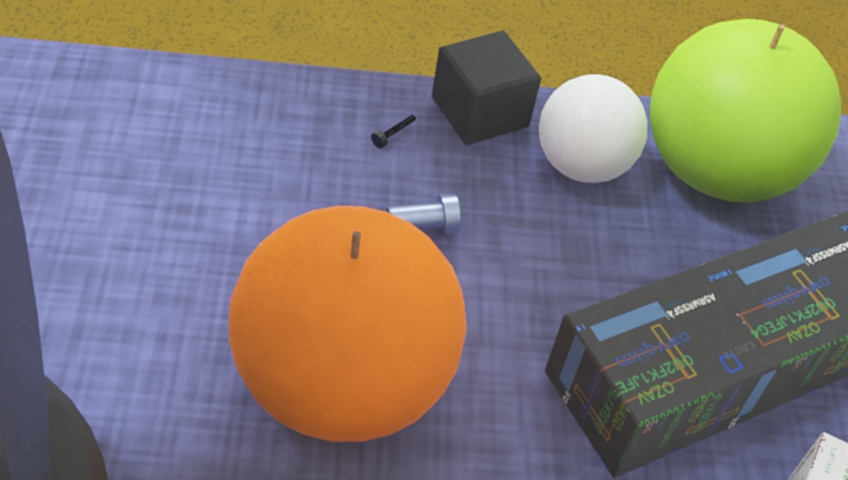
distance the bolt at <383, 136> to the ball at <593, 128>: 8.5 cm.
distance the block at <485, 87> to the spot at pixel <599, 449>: 15.0 cm.
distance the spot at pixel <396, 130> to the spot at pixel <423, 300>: 14.2 cm.
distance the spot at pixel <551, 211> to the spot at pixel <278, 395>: 15.7 cm.
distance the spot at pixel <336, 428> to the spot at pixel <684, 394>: 11.1 cm.
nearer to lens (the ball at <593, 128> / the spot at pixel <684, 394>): The spot at pixel <684, 394>.
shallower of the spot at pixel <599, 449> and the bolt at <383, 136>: The spot at pixel <599, 449>.
